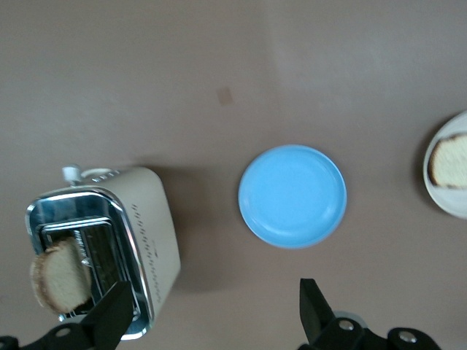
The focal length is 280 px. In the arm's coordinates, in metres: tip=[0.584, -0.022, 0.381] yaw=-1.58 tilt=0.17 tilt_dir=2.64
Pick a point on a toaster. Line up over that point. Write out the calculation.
Toaster: at (120, 241)
Spot straight below the gripper: (246, 162)
Error right in the image ≈ -0.172 m
Error up in the image ≈ -0.079 m
Image right, in the arm's axes = (cos(yaw), sin(yaw)) = (cos(-1.58), sin(-1.58)) = (-0.009, -1.000)
Image up, in the arm's axes = (-sin(yaw), cos(yaw)) = (1.000, -0.009)
Move = error right * image right + error up * image up = -0.172 * (-0.009, -1.000) + (-0.079) * (1.000, -0.009) = (-0.077, 0.173) m
Goal = tip + move = (0.584, -0.022) + (-0.077, 0.173) = (0.507, 0.151) m
Distance to move = sqrt((-0.077)^2 + 0.173^2) = 0.189 m
Lined up before the move (within 0.02 m)? 0.189 >= 0.02, so no
